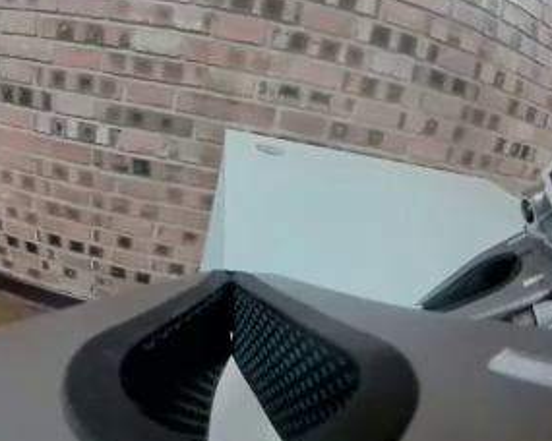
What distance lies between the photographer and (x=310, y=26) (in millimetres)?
532

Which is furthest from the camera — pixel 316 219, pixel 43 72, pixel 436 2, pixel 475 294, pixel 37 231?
pixel 37 231

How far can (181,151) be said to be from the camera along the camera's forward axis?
64.5 cm

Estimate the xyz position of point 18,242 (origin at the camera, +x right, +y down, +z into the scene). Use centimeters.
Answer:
(-78.9, 12.7, 73.4)

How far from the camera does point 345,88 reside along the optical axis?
621mm

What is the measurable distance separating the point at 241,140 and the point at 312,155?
15.8cm

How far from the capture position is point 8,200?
0.651m

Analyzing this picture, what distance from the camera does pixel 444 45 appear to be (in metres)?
0.599

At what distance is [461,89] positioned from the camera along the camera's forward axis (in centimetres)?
67.1

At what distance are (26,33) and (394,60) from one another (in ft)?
2.910

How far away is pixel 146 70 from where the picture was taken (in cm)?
52.8

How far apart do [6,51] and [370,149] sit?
3.120 ft

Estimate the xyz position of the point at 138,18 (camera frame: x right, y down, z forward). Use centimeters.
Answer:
(-28.4, -41.3, 46.2)

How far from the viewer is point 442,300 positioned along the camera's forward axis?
0.736 ft

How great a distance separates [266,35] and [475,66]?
56.7 centimetres

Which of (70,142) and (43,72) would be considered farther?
(70,142)

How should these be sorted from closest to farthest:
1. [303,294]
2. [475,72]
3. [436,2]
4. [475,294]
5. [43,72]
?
1. [303,294]
2. [475,294]
3. [43,72]
4. [436,2]
5. [475,72]

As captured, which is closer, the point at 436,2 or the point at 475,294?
the point at 475,294

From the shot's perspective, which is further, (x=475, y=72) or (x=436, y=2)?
(x=475, y=72)

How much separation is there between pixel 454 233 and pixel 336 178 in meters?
0.217

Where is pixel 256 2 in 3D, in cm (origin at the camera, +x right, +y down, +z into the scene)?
(-2.6, -44.2, 48.7)

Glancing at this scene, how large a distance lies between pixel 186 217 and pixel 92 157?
0.288 m

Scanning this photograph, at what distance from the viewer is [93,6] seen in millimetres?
427
